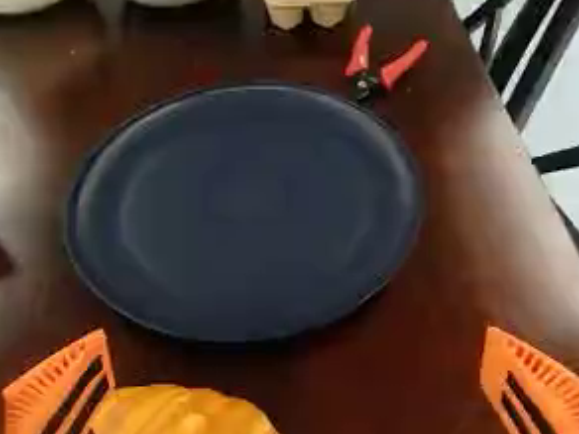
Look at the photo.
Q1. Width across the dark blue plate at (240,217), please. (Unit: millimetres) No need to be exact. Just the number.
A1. 256

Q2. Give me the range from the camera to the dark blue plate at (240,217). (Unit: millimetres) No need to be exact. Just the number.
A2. 356

